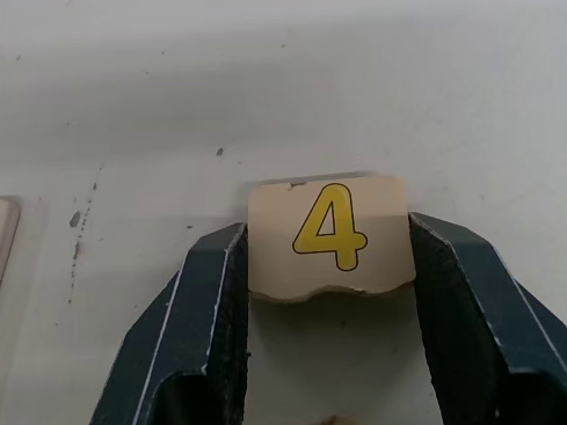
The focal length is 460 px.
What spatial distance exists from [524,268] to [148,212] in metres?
0.089

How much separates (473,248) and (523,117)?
0.203 ft

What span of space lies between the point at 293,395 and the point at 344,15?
0.107 meters

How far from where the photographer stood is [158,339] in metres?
0.063

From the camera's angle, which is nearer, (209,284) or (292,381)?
(209,284)

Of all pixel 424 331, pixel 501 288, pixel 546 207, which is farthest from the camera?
pixel 546 207

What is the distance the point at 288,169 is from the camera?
0.115 meters

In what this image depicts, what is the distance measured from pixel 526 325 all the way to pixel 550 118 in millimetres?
79

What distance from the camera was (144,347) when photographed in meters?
0.062

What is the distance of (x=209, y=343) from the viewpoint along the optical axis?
62mm

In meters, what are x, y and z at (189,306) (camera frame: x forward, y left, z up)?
(0.067, 0.014, -0.014)

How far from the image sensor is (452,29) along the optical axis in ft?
0.435

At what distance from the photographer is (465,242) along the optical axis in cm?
7.8

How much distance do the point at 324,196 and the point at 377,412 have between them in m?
0.046

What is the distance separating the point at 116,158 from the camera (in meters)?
0.119

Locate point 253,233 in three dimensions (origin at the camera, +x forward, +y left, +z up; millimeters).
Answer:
(99, 7, -5)

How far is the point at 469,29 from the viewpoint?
0.132 metres

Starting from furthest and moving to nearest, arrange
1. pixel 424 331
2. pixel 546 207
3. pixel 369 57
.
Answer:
1. pixel 369 57
2. pixel 546 207
3. pixel 424 331

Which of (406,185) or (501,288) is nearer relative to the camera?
(501,288)

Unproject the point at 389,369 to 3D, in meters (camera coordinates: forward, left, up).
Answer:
(0.094, -0.022, -0.033)

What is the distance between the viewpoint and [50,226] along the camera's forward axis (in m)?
0.111

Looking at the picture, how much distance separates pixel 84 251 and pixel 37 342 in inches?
0.87

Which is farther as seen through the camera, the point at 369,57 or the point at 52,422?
the point at 369,57
